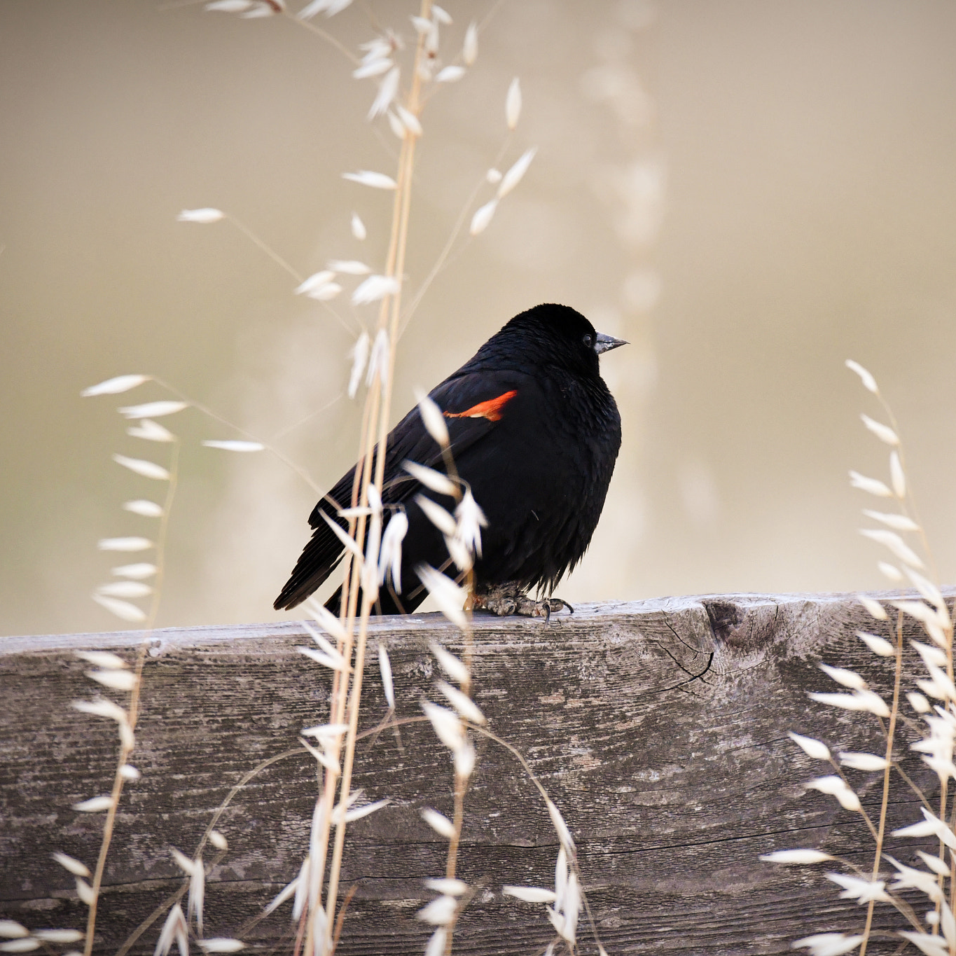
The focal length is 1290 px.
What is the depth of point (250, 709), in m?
0.325
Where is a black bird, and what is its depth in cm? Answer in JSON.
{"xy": [503, 463], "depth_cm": 49.4}
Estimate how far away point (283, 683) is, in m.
0.327
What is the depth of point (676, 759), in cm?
34.8
